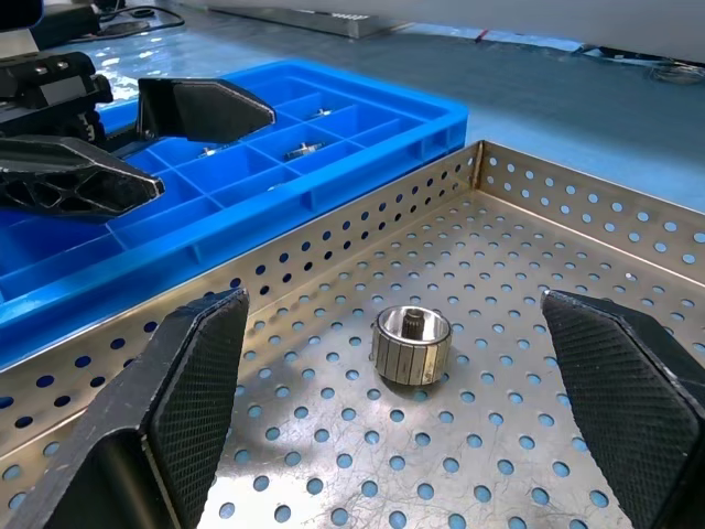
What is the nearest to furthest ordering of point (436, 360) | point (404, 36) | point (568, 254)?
point (436, 360) → point (568, 254) → point (404, 36)

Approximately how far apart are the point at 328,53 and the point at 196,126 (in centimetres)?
56.5

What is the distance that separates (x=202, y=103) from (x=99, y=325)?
102 millimetres

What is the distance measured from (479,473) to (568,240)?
17.4cm

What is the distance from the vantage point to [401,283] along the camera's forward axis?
25.3 centimetres

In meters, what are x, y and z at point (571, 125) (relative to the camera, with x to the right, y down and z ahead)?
(0.217, -0.136, 0.411)

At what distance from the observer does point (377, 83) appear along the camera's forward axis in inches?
14.66

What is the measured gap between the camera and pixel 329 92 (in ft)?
1.307

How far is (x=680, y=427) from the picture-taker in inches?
2.36

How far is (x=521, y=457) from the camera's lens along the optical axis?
17.1 cm

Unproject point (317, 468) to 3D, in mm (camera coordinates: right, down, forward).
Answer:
(-11, 81, 170)

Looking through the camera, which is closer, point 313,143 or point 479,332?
point 479,332

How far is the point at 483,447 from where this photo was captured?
0.174m

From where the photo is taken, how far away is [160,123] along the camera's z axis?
0.193m

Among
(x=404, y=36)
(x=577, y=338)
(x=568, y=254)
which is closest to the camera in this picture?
(x=577, y=338)

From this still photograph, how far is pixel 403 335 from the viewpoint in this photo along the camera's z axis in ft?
0.647

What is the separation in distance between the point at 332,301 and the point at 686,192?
27.6 cm

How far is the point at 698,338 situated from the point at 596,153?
204 millimetres

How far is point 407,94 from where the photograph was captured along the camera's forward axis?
0.344 m

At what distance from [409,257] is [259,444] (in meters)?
0.144

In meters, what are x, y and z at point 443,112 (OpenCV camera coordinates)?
(0.071, -0.113, 0.316)

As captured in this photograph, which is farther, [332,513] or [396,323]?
[396,323]
